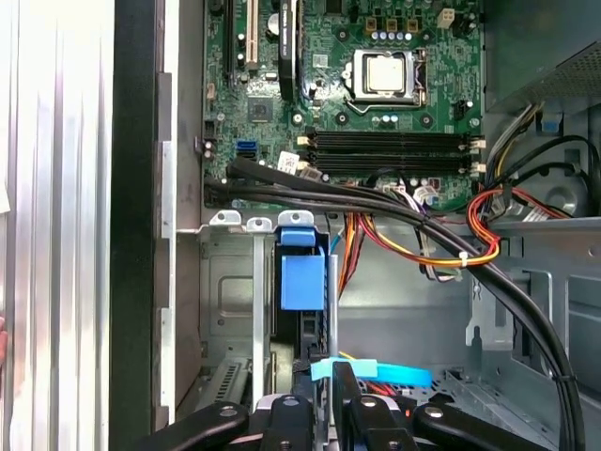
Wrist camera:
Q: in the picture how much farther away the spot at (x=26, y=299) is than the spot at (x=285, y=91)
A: 4.6 centimetres.
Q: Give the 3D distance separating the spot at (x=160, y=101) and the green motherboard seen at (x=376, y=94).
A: approx 21.1 centimetres
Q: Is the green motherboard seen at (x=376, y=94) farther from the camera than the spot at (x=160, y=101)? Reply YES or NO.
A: YES
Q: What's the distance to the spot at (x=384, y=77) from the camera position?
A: The spot at (x=384, y=77) sits about 32.2 centimetres away.
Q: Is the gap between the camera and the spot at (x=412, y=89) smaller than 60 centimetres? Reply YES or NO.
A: YES
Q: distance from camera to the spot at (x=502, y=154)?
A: Somewhere near 32.1 centimetres.
